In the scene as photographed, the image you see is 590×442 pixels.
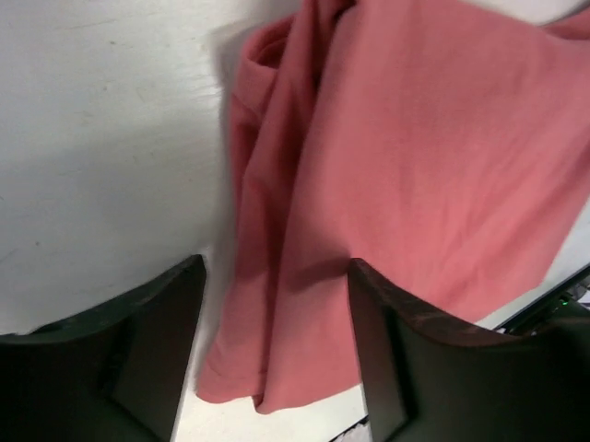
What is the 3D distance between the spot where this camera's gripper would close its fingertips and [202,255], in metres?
0.030

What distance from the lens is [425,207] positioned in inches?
6.90

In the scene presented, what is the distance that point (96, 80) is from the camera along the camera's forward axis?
0.328ft

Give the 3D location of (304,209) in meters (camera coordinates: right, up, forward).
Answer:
(0.006, 0.005, 0.129)

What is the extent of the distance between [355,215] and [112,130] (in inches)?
3.58

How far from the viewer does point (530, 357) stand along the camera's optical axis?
0.042 m

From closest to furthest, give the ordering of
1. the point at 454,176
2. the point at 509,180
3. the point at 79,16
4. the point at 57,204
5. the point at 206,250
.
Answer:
the point at 79,16, the point at 57,204, the point at 206,250, the point at 454,176, the point at 509,180

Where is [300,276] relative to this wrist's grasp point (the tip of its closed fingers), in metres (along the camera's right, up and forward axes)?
(0.011, -0.004, -0.004)

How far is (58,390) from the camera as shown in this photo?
0.058 m

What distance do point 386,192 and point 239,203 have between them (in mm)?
63

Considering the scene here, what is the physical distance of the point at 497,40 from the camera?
146mm

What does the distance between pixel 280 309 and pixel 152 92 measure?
96 millimetres

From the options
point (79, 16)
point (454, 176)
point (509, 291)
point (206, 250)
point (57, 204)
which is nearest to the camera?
point (79, 16)

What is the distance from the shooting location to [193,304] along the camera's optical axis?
134 mm

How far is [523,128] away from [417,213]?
73 millimetres

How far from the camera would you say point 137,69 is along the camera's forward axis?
104mm

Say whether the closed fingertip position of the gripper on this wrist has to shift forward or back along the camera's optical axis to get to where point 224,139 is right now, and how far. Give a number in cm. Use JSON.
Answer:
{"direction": "back", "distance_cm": 2.1}

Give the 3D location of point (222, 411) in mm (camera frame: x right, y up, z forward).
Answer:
(-40, -116, 223)

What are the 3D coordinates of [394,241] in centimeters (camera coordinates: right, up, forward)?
(5.0, -0.8, 17.1)

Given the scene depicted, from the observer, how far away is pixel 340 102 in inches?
4.56

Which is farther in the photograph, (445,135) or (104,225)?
(445,135)

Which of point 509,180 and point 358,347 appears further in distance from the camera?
point 509,180

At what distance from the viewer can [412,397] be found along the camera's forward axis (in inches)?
2.84

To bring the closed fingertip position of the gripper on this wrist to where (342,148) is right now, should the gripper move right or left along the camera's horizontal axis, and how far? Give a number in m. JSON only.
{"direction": "right", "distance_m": 0.024}

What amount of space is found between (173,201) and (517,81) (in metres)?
0.159

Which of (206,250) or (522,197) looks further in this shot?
(522,197)

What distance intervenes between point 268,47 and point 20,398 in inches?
4.16
